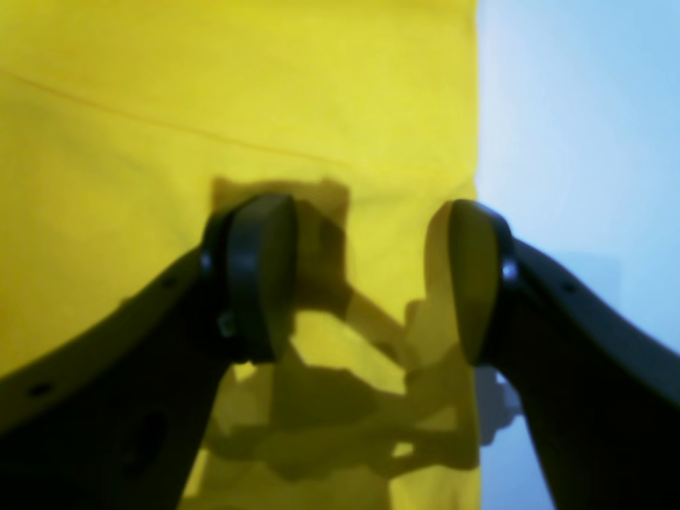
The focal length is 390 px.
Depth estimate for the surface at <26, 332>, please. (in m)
approximately 0.130 m
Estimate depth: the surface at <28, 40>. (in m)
approximately 0.113 m
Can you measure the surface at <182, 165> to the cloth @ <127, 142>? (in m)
approximately 0.016 m
